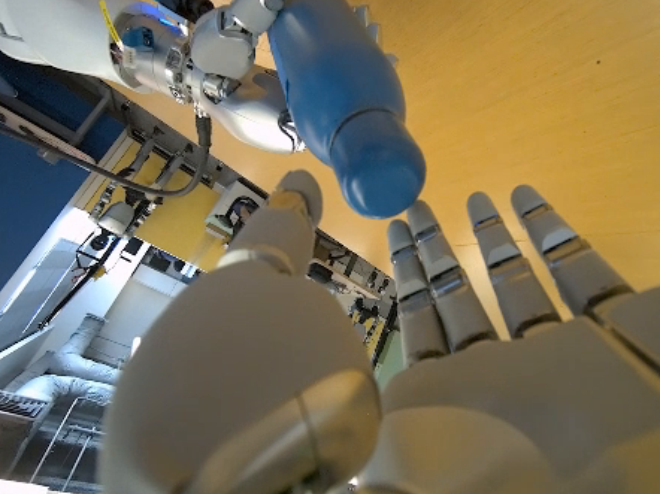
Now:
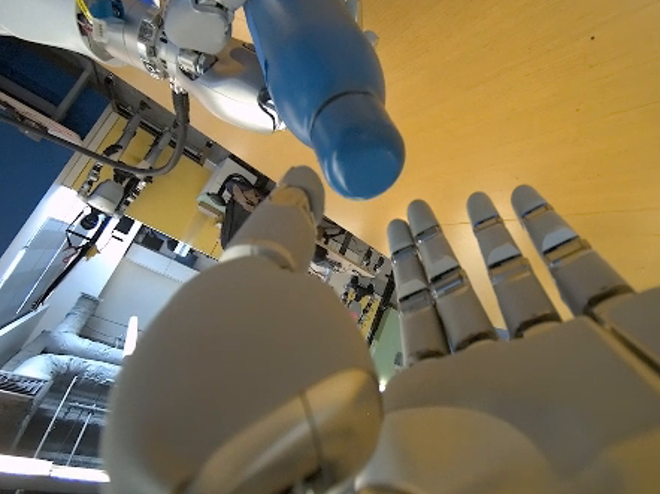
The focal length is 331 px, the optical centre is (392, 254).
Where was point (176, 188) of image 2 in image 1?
[186, 211]
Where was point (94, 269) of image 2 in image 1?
[101, 289]
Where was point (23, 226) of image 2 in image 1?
[34, 246]
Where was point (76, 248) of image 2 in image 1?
[85, 268]
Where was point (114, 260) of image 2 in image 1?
[121, 281]
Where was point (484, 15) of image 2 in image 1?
[492, 42]
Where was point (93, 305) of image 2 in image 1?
[98, 325]
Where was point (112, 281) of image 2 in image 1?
[118, 302]
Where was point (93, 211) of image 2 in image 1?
[103, 232]
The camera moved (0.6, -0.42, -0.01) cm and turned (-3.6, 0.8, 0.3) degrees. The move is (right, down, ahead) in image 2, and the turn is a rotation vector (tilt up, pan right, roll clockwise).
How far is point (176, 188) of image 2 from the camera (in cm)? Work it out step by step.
Match in image 1: (186, 211)
Lens distortion: small
Without the rotation = (186, 211) rotated by (3.6, -0.8, -0.3) degrees = (177, 190)
Shift in y = 190 - 188 = 2 px, too small to triangulate
Estimated depth ≈ 461.4 cm
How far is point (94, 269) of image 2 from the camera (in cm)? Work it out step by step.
Match in image 1: (101, 289)
Lens distortion: small
Without the rotation = (101, 289) rotated by (3.6, -0.8, -0.3) degrees = (94, 270)
Shift in y = 270 - 269 = 1 px, too small to triangulate
Estimated depth ≈ 601.4 cm
